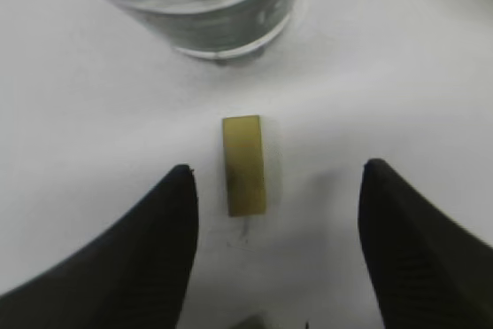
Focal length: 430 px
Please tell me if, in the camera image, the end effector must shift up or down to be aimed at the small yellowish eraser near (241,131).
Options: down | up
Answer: up
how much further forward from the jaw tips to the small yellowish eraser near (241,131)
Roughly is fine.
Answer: 2 cm
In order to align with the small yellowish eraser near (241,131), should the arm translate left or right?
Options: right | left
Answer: left
